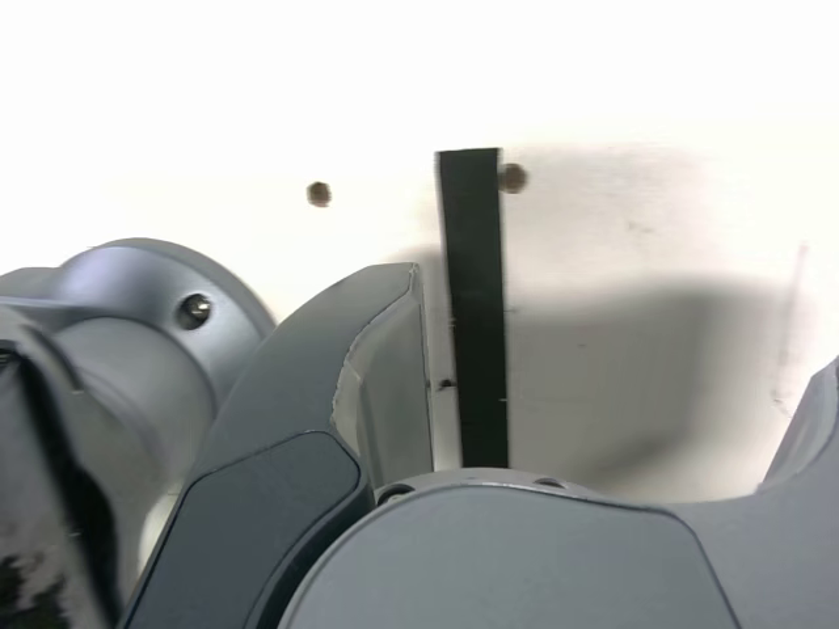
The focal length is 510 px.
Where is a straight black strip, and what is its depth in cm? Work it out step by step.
Pixel: (469, 203)
Endpoints: (452, 309), (503, 307)
Apparent size = sqrt((503 - 452)^2 + (309 - 307)^2) = 51 px
Real size: about 1.8 cm
Depth = focal length * real size / apparent size = 510 * 1.8 / 51 = 18.0 cm
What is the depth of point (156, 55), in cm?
16.3
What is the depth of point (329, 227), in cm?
17.8
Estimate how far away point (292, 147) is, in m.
0.168
